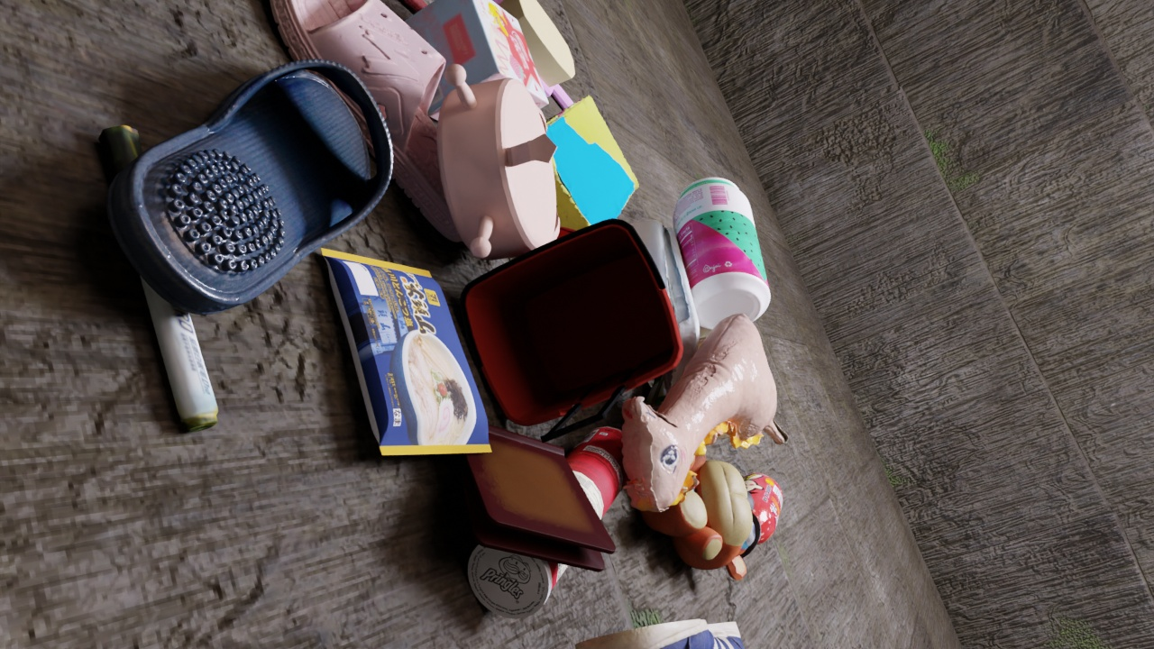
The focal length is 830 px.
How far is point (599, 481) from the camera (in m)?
0.555
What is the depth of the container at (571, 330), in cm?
59.4
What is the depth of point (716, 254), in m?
0.854
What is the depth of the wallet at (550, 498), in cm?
51.1
